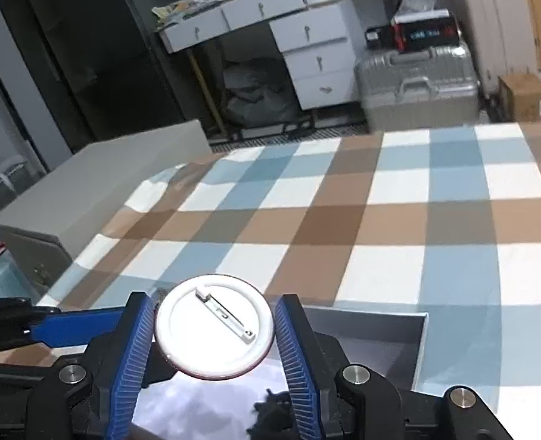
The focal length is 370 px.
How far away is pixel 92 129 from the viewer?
2.416 meters

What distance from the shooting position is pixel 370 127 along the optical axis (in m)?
1.419

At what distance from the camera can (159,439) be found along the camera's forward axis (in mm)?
150

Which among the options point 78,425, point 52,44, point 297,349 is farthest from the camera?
point 52,44

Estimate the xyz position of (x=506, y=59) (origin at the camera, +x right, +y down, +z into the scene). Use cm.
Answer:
(99.7, -63.1, 117.7)

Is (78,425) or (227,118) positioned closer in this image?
(78,425)

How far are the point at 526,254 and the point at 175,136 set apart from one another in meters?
0.580

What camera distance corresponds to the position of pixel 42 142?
2.711 m

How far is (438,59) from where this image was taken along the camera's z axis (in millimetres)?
1141

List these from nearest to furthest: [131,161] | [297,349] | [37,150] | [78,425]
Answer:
[78,425] < [297,349] < [131,161] < [37,150]

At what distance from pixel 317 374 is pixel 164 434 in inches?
7.38

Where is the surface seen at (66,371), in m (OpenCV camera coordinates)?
(-0.045, 0.036, 0.070)

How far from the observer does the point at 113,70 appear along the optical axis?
6.473ft

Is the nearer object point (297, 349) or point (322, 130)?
point (297, 349)

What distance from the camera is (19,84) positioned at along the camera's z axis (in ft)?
7.771

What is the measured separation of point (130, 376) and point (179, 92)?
209.1cm

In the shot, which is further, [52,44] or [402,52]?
[52,44]

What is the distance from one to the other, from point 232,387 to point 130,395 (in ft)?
0.555

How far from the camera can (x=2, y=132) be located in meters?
2.667

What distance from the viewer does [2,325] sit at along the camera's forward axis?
0.141 metres

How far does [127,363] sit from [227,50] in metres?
2.295

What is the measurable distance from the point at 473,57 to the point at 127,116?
2023mm

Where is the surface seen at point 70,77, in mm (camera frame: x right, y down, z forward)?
(-1392, -1018, 2176)
